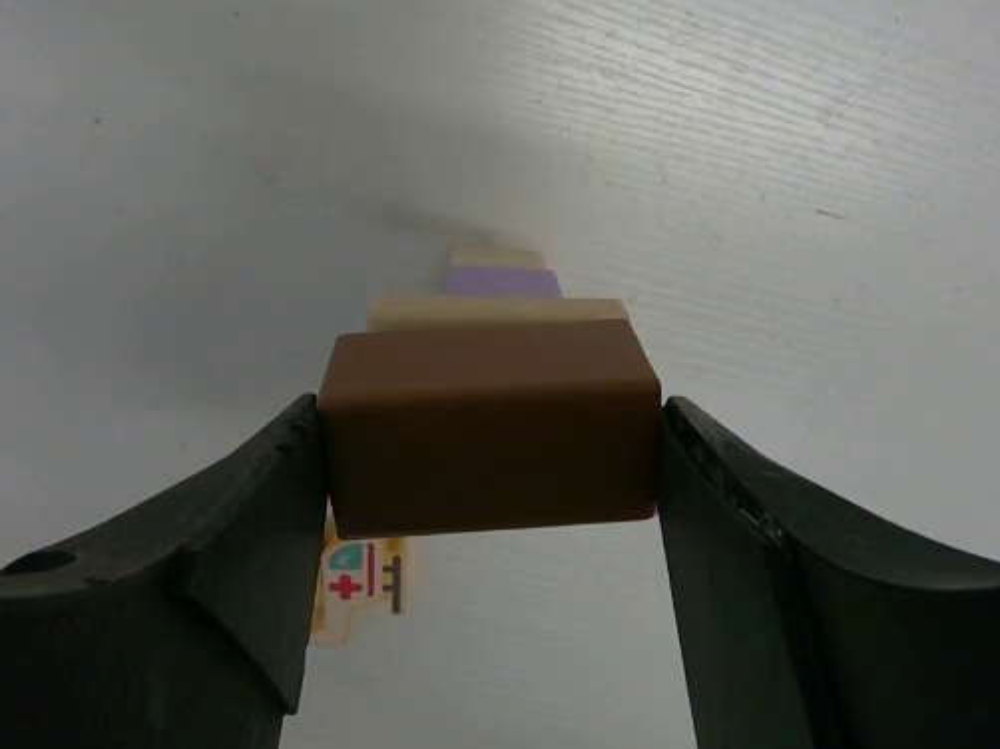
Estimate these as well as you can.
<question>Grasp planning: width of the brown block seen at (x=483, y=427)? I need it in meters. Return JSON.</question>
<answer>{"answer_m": 0.038}</answer>
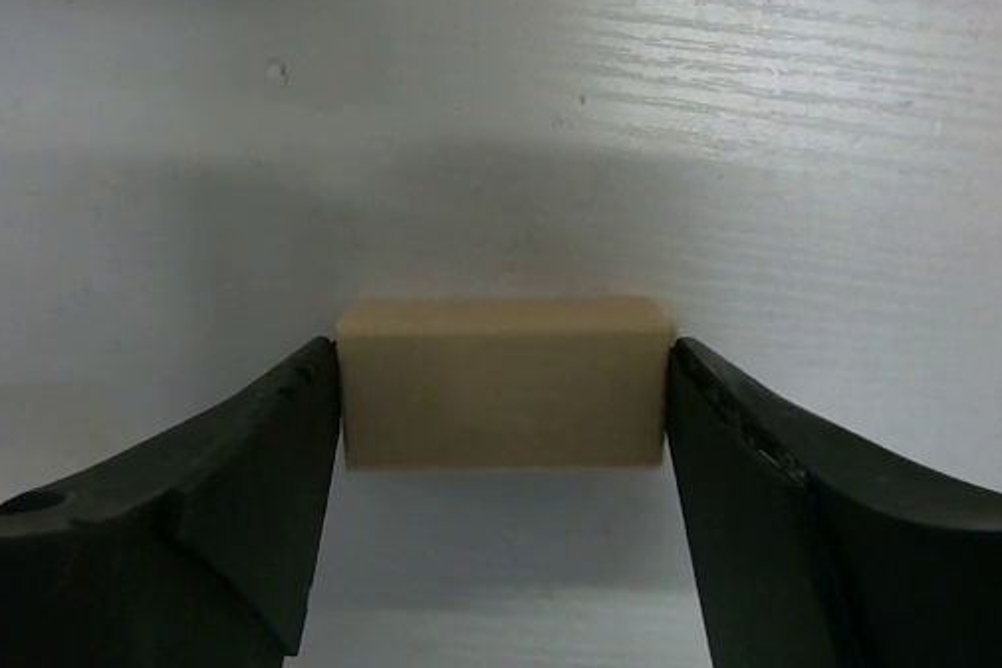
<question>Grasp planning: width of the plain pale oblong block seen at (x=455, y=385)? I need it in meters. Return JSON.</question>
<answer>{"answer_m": 0.030}</answer>
